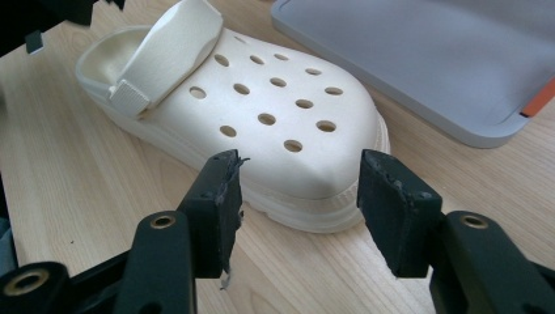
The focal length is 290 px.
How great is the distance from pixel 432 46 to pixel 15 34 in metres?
0.519

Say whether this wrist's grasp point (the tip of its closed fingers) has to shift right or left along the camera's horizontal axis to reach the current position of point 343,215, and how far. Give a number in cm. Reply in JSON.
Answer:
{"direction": "right", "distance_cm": 2.7}

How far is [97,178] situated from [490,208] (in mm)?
284

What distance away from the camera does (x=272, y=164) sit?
141mm

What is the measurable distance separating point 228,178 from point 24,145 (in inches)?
11.91

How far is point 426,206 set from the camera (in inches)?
2.76

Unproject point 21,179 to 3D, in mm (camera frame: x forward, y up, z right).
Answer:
(254, -21, -229)

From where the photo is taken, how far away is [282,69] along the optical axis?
167 millimetres

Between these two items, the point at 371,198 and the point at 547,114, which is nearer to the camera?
the point at 371,198

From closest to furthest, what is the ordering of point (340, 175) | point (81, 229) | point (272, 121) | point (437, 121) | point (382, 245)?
point (382, 245), point (340, 175), point (272, 121), point (437, 121), point (81, 229)

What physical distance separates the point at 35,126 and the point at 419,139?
1.168ft

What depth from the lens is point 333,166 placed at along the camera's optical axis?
123 mm

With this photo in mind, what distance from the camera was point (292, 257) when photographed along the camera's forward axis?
0.174m

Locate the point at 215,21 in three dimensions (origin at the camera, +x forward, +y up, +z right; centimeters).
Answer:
(16.7, 8.0, -3.6)

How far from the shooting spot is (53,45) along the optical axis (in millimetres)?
363

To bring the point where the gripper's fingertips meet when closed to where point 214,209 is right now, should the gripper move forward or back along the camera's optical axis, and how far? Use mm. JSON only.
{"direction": "back", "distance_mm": 43}

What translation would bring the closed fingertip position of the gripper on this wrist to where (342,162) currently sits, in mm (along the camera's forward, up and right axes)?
(10, 4, 19)

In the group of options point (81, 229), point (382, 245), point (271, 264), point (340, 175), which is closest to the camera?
point (382, 245)

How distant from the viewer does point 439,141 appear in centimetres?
19.2

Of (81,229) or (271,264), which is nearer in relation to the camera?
(271,264)

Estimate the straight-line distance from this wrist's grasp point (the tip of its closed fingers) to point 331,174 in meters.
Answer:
0.018

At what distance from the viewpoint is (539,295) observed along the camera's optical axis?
0.161ft

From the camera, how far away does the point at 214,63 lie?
16.5 cm

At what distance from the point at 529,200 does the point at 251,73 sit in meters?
0.176

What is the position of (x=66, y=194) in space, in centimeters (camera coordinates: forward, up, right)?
(23.5, -3.1, -17.5)

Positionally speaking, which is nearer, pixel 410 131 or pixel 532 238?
pixel 532 238

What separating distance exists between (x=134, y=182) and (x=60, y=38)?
0.279 meters
